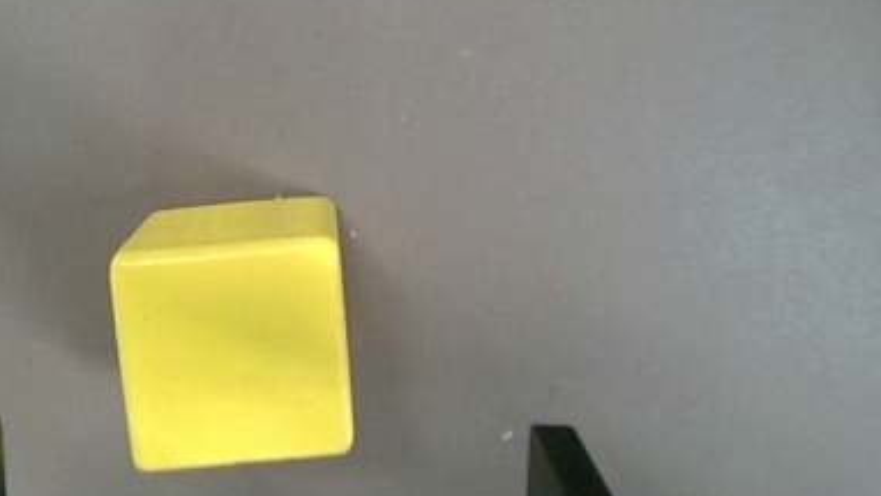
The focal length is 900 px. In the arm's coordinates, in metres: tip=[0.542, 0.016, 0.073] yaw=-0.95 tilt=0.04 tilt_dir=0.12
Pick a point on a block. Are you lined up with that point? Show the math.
Block: at (234, 331)
Where the gripper would land: (278, 407)
Gap right in the picture ≈ -0.008 m
Gap up in the picture ≈ 0.016 m
Picture right, in the arm's axes = (cos(yaw), sin(yaw)) = (cos(-0.95), sin(-0.95)) = (0.582, -0.813)
Picture up, in the arm's axes = (-sin(yaw), cos(yaw)) = (0.813, 0.582)
Move = gap right · picture right + gap up · picture up = -0.008 · (0.582, -0.813) + 0.016 · (0.813, 0.582) = (0.008, 0.016) m
Target = tip + move = (0.542, 0.016) + (0.008, 0.016) = (0.550, 0.032) m
Length of the move = √(0.008² + 0.016²) = 0.018 m
Lined up (within 0.02 m)? 0.018 < 0.02, so yes
